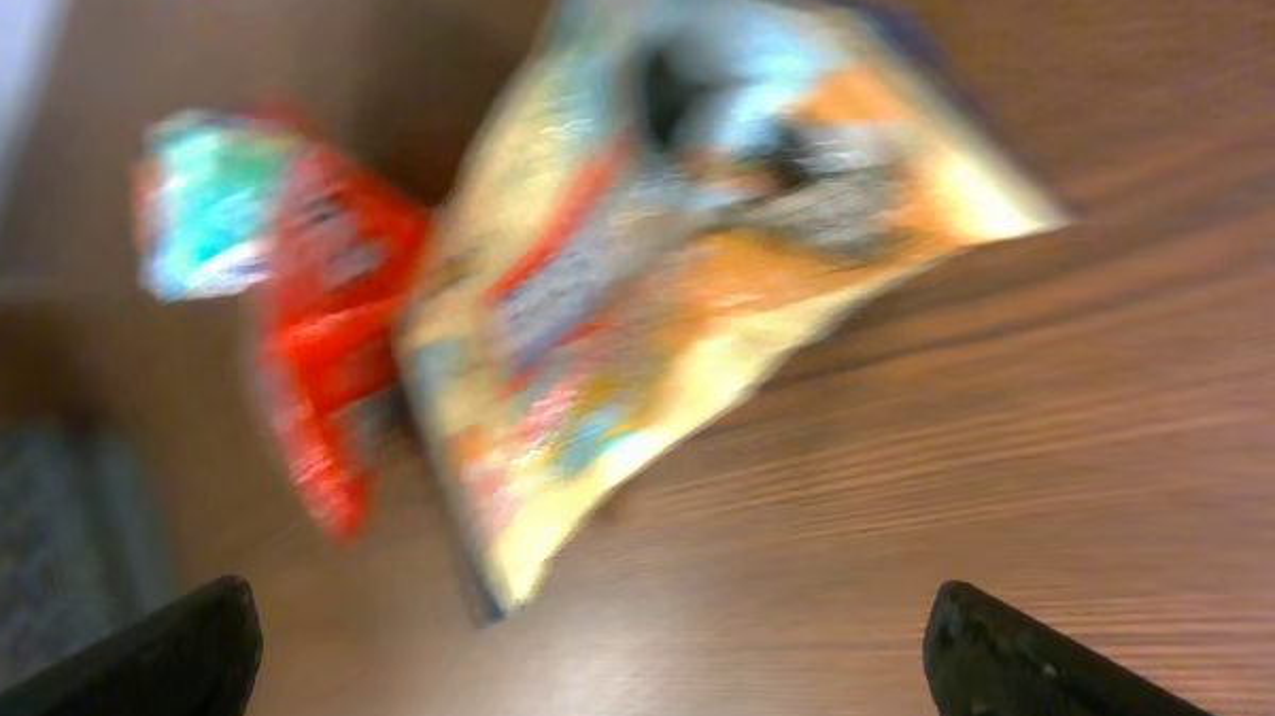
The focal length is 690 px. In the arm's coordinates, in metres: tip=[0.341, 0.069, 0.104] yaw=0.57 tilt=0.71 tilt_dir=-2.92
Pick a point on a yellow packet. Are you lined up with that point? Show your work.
Yellow packet: pixel (729, 171)
Going straight down, the gripper lands at: (863, 431)
Gap right in the image ≈ -0.008 m
Gap up in the image ≈ 0.062 m
Image right, in the arm's axes = (cos(yaw), sin(yaw)) = (cos(0.57), sin(0.57)) = (0.842, 0.540)
Image up, in the arm's axes = (-sin(yaw), cos(yaw)) = (-0.540, 0.842)
Move = gap right × image right + gap up × image up = -0.008 × (0.842, 0.540) + 0.062 × (-0.540, 0.842) = (-0.040, 0.048) m
Goal = tip + move = (0.341, 0.069) + (-0.040, 0.048) = (0.301, 0.117) m
Length of the move = √((-0.040)² + 0.048²) = 0.062 m
Lined up (within 0.02 m)? 0.062 ≥ 0.02, so no
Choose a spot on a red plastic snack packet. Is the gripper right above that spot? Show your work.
Red plastic snack packet: pixel (351, 228)
Going straight down, the gripper lands at: (863, 431)
Gap right in the image ≈ -0.168 m
Gap up in the image ≈ 0.051 m
Image right, in the arm's axes = (cos(yaw), sin(yaw)) = (cos(0.57), sin(0.57)) = (0.842, 0.540)
Image up, in the arm's axes = (-sin(yaw), cos(yaw)) = (-0.540, 0.842)
Move = gap right × image right + gap up × image up = -0.168 × (0.842, 0.540) + 0.051 × (-0.540, 0.842) = (-0.169, -0.048) m
Goal = tip + move = (0.341, 0.069) + (-0.169, -0.048) = (0.172, 0.021) m
Length of the move = √((-0.169)² + (-0.048)²) = 0.176 m
Lined up (within 0.02 m)? 0.176 ≥ 0.02, so no
